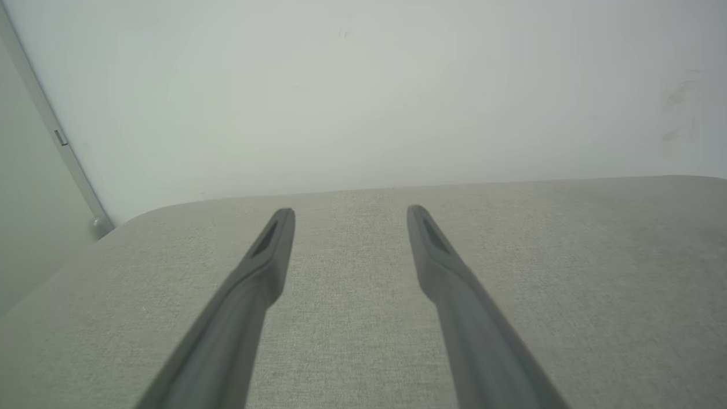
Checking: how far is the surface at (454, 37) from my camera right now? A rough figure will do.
535 mm
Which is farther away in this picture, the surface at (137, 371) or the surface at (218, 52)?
the surface at (218, 52)
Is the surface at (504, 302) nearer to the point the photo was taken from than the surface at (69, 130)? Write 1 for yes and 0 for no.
1
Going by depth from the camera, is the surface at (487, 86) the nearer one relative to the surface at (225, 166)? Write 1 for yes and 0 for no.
1
